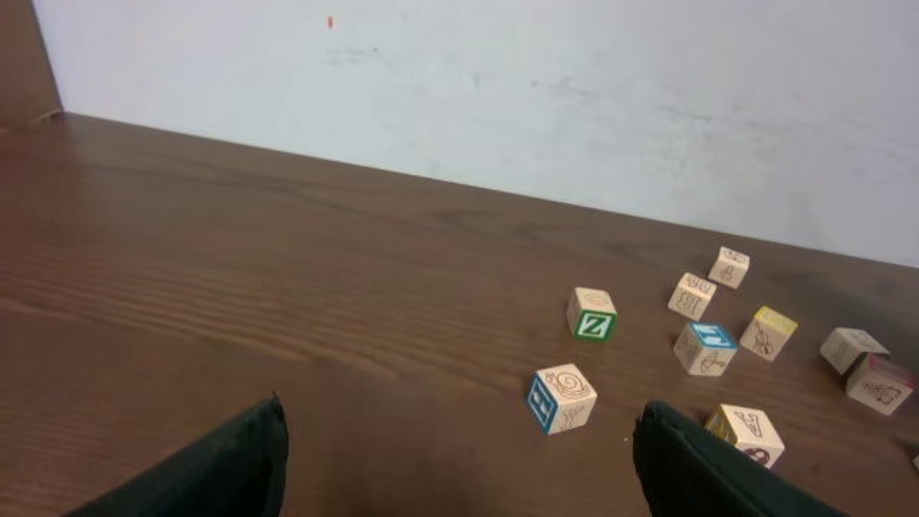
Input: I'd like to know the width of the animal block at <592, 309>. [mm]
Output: approx. 39 mm
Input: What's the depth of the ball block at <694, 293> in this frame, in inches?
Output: approx. 16.6 in
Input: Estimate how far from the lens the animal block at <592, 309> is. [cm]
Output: approx. 36.8 cm
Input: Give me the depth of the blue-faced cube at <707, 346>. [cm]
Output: approx. 35.1 cm
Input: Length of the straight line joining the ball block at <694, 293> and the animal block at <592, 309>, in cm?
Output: approx. 12.0 cm
